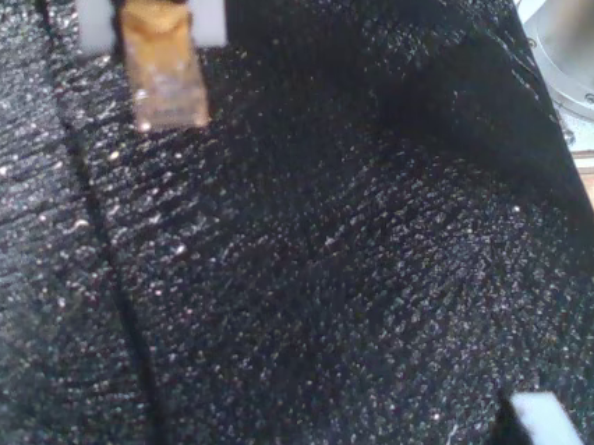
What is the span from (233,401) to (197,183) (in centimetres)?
10.7

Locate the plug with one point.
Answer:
(169, 78)

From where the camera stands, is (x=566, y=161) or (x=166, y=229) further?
(x=566, y=161)

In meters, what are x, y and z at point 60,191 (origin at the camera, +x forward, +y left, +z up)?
(0.391, 0.109, 0.014)

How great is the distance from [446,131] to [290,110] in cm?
8.7

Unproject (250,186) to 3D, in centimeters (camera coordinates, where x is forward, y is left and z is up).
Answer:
(41.6, 2.3, 1.8)

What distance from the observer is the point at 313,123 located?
0.443 m

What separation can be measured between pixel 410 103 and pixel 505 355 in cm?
14.5

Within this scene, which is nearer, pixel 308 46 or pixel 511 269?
pixel 511 269

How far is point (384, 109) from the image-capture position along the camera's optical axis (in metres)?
0.459

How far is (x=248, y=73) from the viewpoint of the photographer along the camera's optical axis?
44.7 centimetres

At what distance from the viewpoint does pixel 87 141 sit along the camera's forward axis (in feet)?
1.330

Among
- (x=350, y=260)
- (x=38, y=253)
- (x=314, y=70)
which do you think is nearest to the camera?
(x=38, y=253)

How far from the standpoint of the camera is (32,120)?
40.3 centimetres

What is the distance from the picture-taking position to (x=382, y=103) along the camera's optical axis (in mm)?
461

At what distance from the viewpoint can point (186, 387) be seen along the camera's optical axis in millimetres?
363

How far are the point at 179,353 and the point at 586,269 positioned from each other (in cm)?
21.3

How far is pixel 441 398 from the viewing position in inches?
15.21
